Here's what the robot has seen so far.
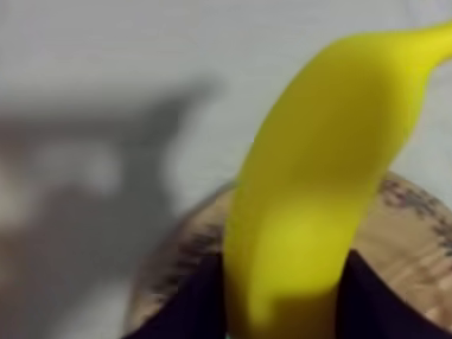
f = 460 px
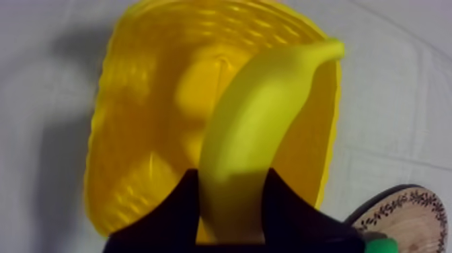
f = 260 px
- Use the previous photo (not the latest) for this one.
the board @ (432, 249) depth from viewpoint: 35.7 centimetres
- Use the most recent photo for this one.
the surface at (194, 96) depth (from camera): 28.6 centimetres
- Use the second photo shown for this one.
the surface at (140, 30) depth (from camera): 20.0 centimetres
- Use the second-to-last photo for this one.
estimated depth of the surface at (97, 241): 33.3 centimetres
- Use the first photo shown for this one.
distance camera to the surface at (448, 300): 35.4 centimetres
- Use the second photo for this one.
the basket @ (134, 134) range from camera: 24.6 centimetres
